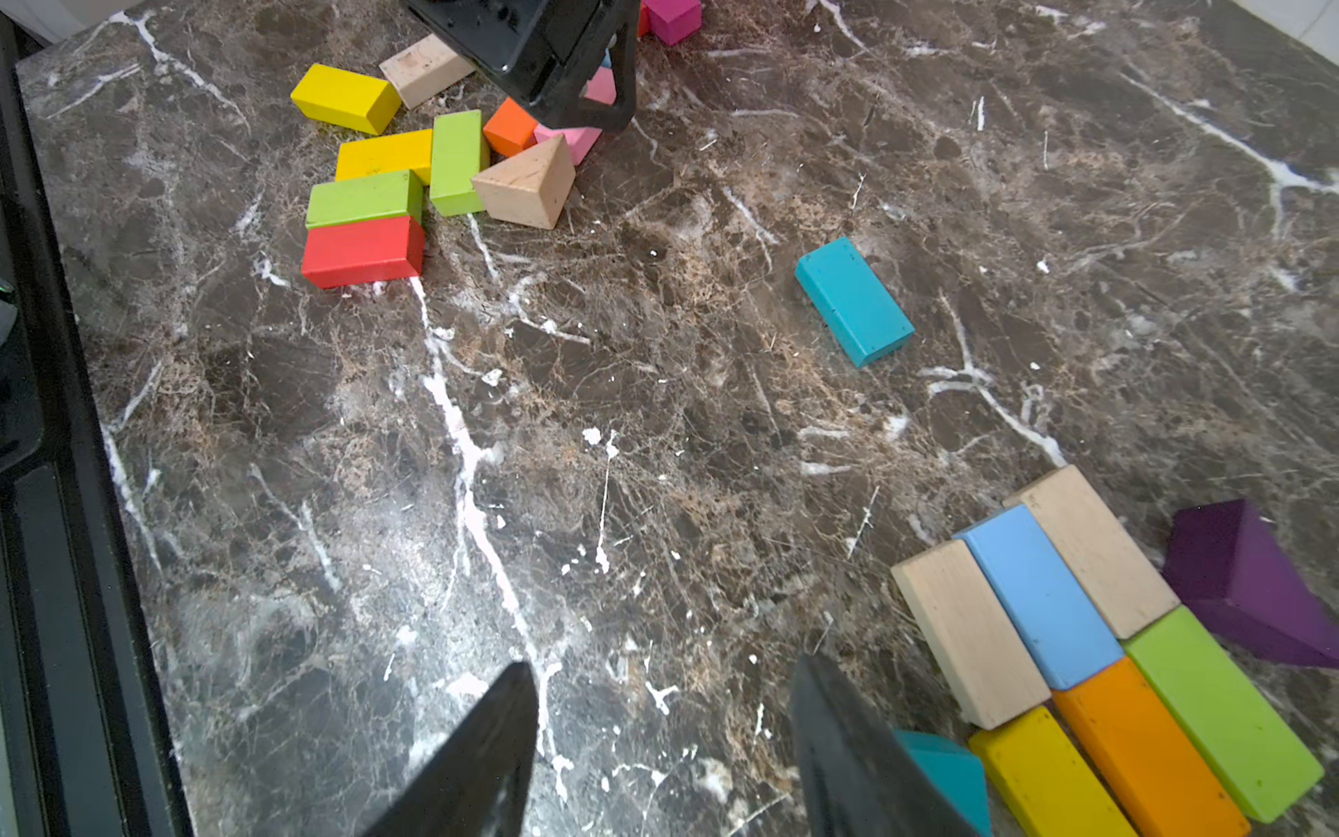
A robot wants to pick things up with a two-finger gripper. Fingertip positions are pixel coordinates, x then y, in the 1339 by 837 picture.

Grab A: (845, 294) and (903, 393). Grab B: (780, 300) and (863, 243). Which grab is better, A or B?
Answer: B

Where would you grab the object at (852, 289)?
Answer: [[806, 330], [891, 285]]

